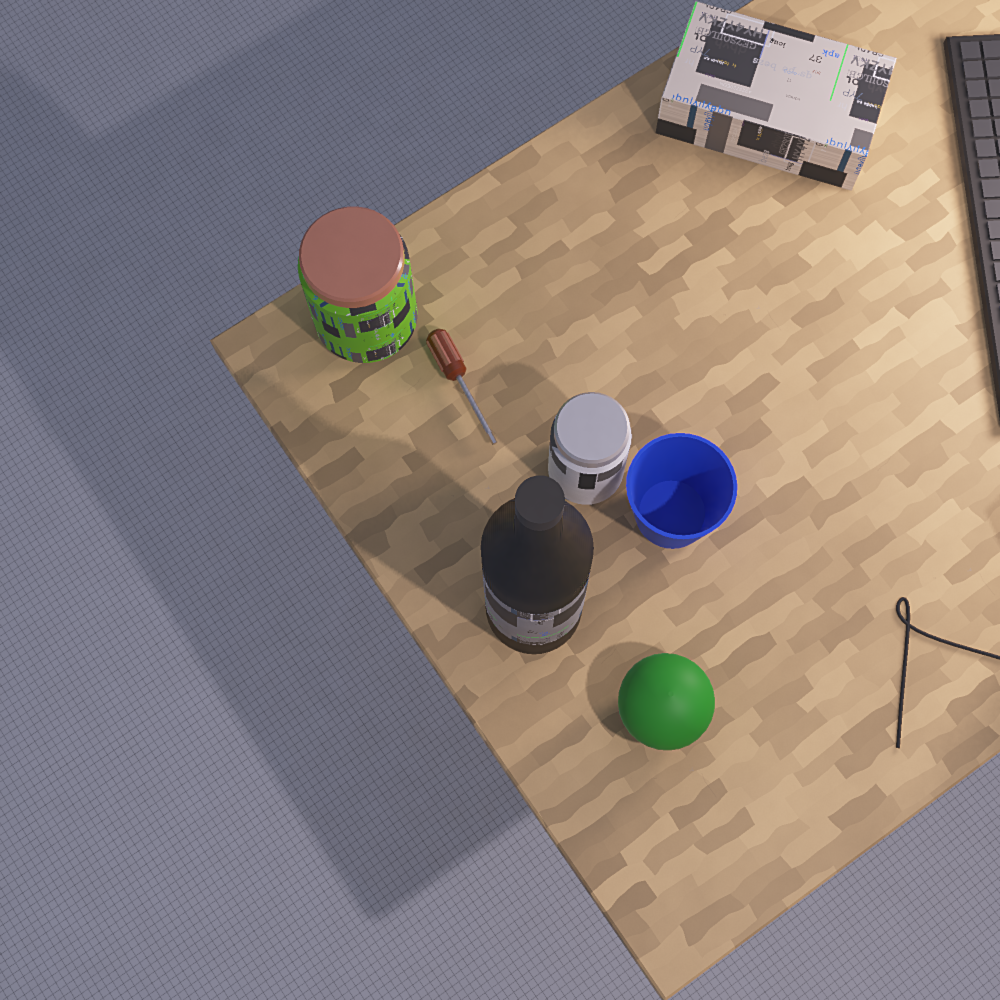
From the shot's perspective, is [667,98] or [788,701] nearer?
[788,701]

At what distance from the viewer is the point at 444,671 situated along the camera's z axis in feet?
3.88

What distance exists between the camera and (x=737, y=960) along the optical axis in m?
1.74

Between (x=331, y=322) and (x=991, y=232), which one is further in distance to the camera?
(x=991, y=232)

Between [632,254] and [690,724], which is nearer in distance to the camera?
[690,724]

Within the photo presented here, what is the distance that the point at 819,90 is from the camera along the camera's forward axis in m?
1.25

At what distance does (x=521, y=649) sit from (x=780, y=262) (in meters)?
0.40

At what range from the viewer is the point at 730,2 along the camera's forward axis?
2097 mm

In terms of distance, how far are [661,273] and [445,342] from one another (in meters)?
0.19

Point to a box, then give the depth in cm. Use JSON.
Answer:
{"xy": [774, 95], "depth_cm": 125.4}

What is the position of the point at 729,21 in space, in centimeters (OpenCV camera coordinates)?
(19.3, -40.2, 127.4)

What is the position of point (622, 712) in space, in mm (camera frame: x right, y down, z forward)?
(91, 158, 1127)

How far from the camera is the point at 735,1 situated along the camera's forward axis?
6.882ft

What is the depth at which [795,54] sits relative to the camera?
126.5 cm

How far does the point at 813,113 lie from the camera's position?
1249mm

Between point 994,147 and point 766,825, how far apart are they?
1.980 ft

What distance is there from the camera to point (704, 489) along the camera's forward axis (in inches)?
47.38

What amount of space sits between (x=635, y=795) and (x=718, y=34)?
2.069 feet
